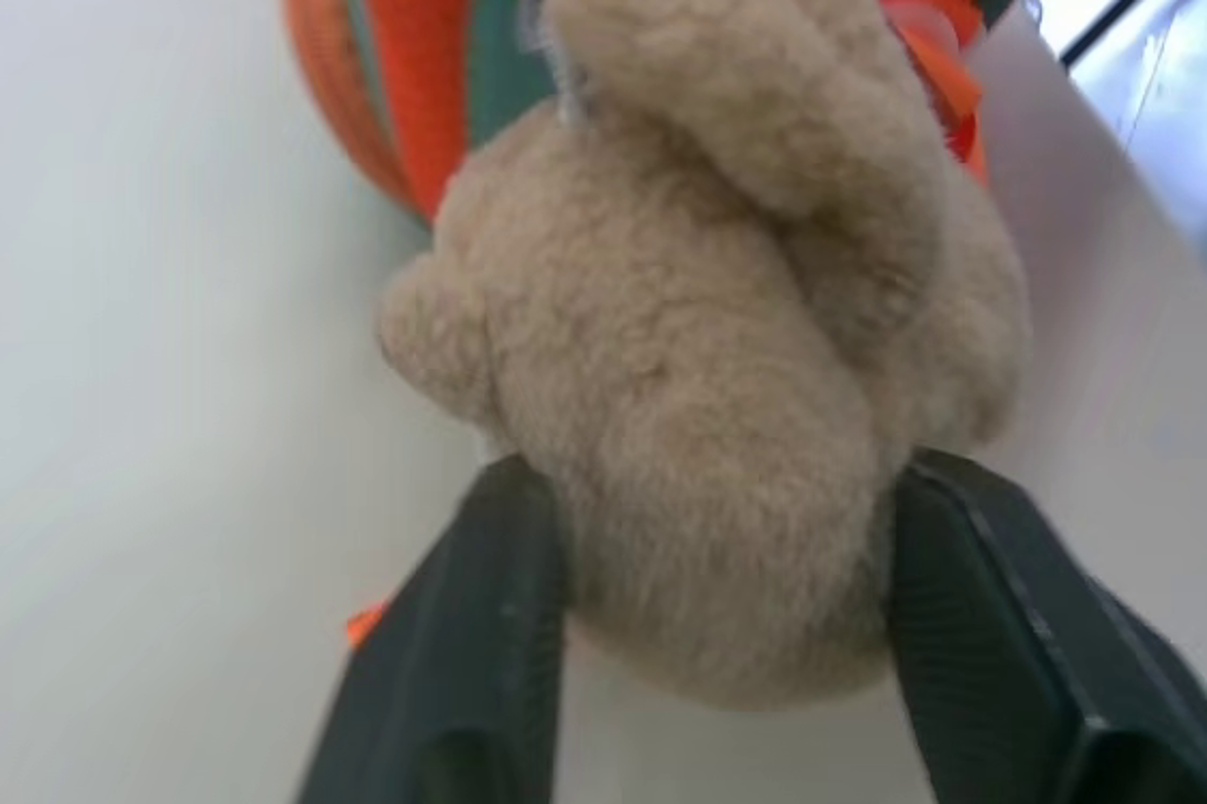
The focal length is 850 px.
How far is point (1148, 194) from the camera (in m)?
0.23
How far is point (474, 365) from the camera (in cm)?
9.3
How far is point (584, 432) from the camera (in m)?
0.09
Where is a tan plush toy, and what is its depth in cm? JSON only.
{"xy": [729, 294], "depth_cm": 8.2}
